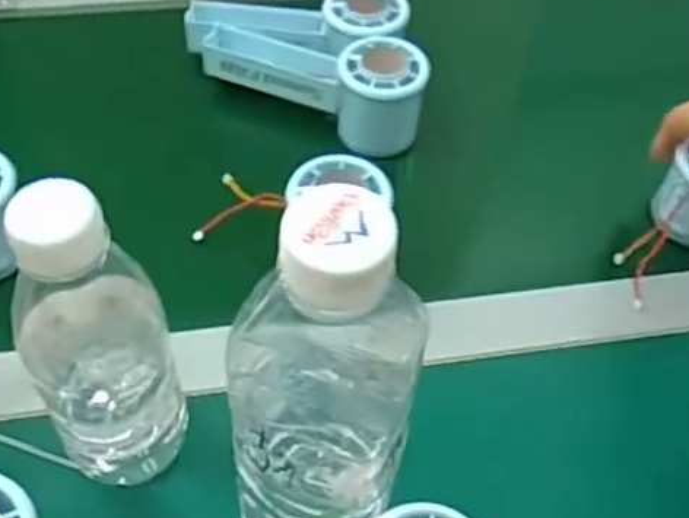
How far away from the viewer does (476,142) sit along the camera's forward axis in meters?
1.427

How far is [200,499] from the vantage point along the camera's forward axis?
0.424 metres

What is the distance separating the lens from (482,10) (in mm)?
1350

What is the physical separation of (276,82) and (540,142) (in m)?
0.901

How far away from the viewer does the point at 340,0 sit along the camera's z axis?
56.9 centimetres

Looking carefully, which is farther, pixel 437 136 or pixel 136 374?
pixel 437 136

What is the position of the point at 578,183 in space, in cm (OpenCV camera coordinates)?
(37.7, -12.2, 136.5)

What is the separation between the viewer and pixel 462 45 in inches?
53.77

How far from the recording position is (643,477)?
0.478m

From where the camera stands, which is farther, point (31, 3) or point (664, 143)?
point (31, 3)

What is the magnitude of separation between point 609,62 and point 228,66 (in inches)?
36.02

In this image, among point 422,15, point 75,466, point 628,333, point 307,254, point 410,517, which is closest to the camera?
point 307,254

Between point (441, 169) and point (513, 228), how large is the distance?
0.158m

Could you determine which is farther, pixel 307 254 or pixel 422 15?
pixel 422 15

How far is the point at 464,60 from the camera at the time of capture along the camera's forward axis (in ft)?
4.507

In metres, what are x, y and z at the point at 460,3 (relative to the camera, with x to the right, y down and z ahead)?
(0.183, -0.403, 1.341)

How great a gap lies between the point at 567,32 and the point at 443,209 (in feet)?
1.165

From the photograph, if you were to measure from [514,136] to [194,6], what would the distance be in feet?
2.952

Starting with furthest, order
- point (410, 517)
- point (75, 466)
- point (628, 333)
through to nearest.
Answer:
point (628, 333) > point (75, 466) > point (410, 517)

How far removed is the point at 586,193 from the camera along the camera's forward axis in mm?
1360

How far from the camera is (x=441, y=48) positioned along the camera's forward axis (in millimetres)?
1374

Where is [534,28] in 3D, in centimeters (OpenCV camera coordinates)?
(30.0, -36.4, 134.1)
